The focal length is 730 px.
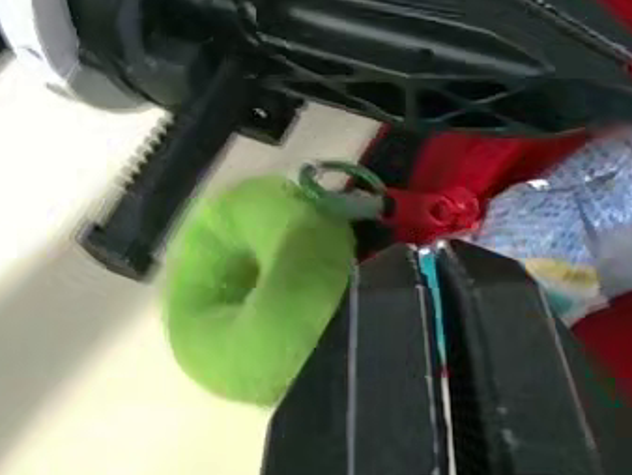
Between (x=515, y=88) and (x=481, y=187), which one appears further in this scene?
(x=481, y=187)

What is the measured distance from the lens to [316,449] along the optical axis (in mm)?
61

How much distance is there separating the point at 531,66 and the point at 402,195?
5.6cm

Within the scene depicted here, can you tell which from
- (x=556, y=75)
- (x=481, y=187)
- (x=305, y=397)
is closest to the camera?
(x=305, y=397)

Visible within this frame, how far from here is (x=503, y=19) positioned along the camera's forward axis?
0.12 metres

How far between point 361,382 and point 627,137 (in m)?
0.09

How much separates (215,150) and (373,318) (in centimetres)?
8.5

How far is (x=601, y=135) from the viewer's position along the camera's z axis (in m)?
0.14

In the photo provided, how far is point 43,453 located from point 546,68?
0.22 meters

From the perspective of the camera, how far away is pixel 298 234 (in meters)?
0.18

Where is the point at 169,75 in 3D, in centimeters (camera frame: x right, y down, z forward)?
(-2.9, -3.2, 14.4)

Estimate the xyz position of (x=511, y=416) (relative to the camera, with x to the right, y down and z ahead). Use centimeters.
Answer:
(1.7, 1.5, 6.2)

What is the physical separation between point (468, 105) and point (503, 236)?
0.084ft

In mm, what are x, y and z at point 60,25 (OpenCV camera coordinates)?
(-50, -42, 144)

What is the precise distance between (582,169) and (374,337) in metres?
0.08

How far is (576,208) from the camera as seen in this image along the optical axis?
0.13 meters

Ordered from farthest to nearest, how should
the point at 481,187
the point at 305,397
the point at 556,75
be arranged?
the point at 481,187
the point at 556,75
the point at 305,397

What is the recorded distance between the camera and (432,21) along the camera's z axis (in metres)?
0.12

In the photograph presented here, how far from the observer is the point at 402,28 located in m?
0.13

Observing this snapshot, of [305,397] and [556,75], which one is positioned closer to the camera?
[305,397]

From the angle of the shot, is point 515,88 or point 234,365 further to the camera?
point 234,365

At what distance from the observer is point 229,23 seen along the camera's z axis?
0.14m

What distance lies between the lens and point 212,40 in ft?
0.47
